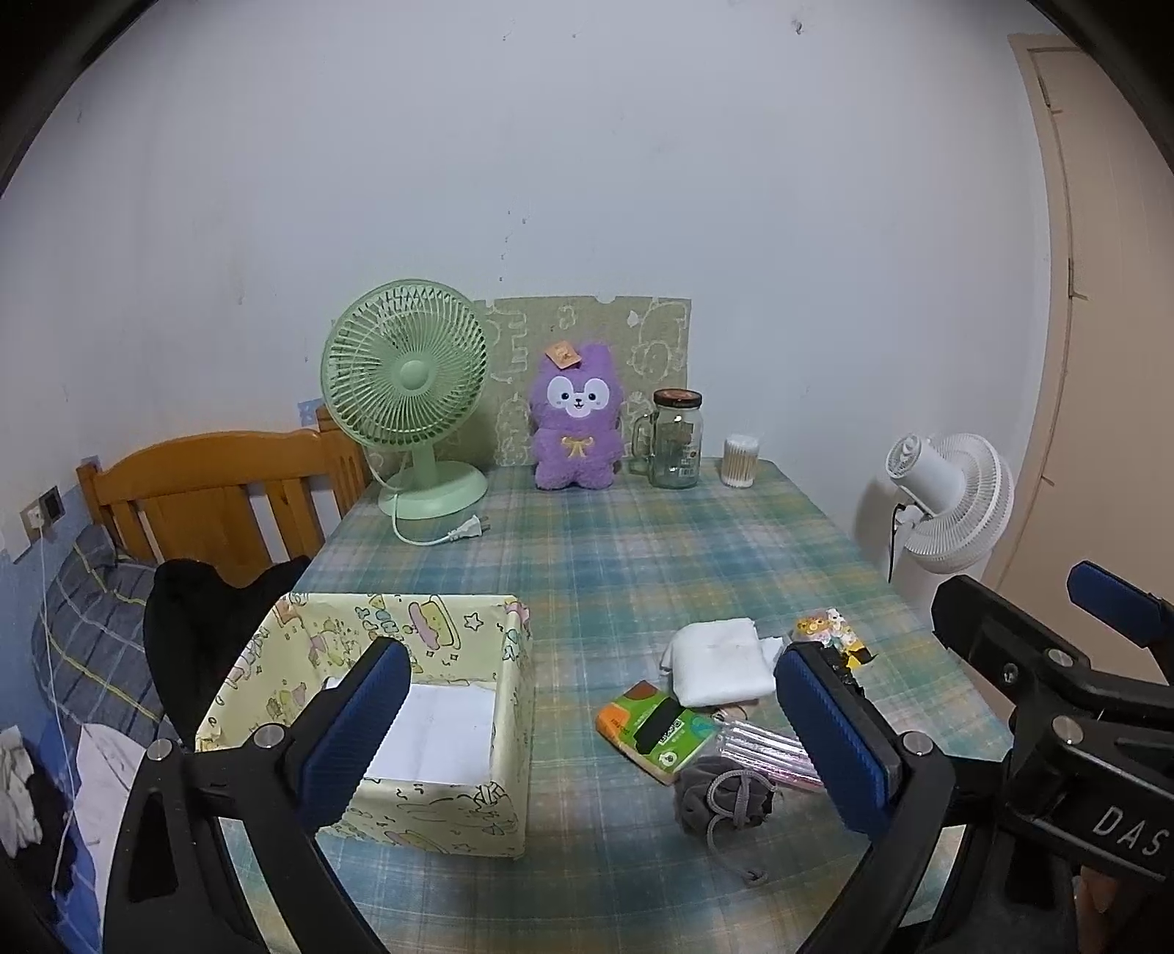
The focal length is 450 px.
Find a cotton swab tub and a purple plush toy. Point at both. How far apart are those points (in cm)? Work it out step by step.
Cotton swab tub: pixel (740, 461), depth: about 67.9 cm
Purple plush toy: pixel (576, 423), depth: about 65.1 cm
Difference across the image: about 26.0 cm
Depth difference = 67.9 - 65.1 = 2.8 cm
Straight-line distance = sqrt(difference across the image^2 + depth difference^2) = sqrt(26.0^2 + 2.8^2) = 26.2 cm
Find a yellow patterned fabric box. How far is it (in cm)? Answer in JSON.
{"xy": [443, 734], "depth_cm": 29.7}
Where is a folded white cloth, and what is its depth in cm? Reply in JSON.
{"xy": [722, 661], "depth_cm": 32.7}
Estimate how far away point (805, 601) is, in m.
0.443
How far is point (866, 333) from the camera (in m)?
0.710
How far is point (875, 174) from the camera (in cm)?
55.3
